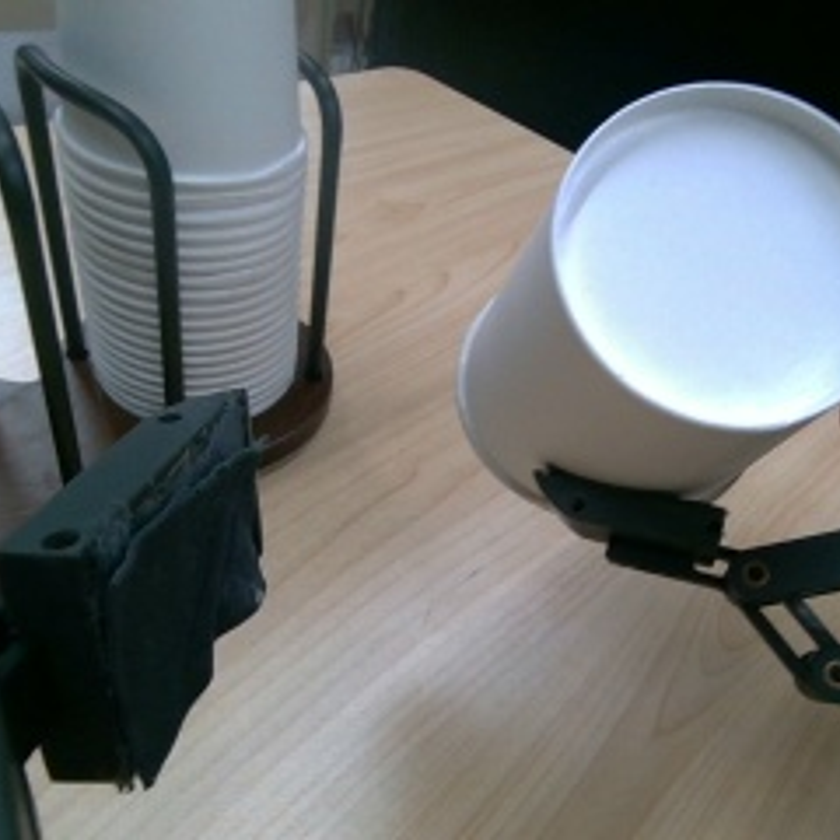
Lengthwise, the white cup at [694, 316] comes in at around 0.072 metres.
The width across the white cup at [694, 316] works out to 0.048 metres.
